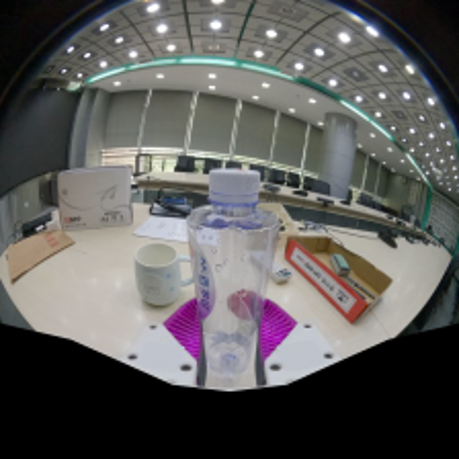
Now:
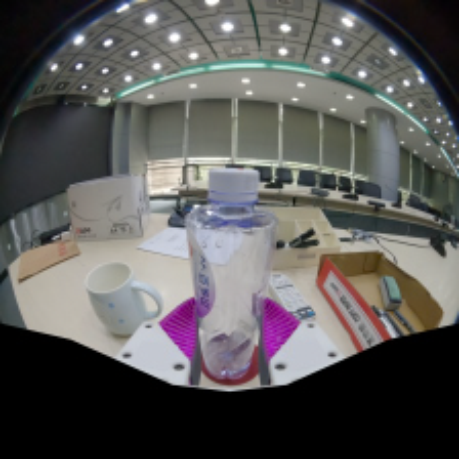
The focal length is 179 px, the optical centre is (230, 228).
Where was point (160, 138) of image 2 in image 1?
[118, 126]
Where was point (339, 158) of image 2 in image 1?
[290, 155]
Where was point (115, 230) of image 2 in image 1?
[107, 218]
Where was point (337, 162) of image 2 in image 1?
[287, 159]
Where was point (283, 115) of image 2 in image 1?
[241, 111]
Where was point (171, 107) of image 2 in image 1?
[132, 95]
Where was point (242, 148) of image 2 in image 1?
[196, 140]
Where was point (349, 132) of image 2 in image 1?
[305, 132]
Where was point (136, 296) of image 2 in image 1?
[180, 266]
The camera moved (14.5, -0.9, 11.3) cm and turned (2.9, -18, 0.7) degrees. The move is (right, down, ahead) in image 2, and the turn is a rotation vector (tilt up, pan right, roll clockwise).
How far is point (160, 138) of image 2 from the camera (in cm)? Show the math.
Same point in image 1: (118, 126)
Lens distortion: too large to triangulate
Depth by eye ≈ 461.8 cm
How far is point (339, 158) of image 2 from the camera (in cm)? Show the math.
Same point in image 1: (290, 155)
Lens distortion: too large to triangulate
Depth by eye ≈ 465.9 cm
